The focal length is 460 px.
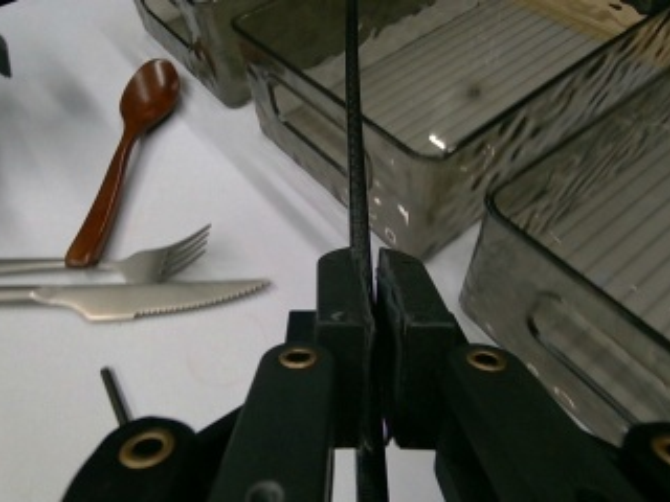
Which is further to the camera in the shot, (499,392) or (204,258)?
(204,258)

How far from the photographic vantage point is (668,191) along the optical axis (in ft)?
0.826

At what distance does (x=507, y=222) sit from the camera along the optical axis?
15.7cm

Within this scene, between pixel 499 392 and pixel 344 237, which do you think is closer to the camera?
pixel 499 392

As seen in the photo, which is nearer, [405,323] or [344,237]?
[405,323]

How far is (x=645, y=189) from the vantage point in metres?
0.253

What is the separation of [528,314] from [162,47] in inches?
13.95

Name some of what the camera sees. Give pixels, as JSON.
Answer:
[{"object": "thin black chopstick", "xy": [354, 134]}]

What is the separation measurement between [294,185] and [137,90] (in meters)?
0.143

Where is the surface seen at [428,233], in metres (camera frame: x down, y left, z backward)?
(-0.008, -0.044, -0.217)

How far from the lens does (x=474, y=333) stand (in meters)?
0.214

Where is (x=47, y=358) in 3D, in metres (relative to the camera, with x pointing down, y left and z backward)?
(0.054, 0.144, -0.222)

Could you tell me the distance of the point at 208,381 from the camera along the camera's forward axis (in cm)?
21.0

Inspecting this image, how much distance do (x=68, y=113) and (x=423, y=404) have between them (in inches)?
14.23

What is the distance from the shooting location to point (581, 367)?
17.2cm

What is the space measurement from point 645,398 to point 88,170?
1.051 ft

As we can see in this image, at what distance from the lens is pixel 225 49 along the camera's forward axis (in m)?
0.285

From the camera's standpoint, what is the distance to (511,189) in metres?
0.171
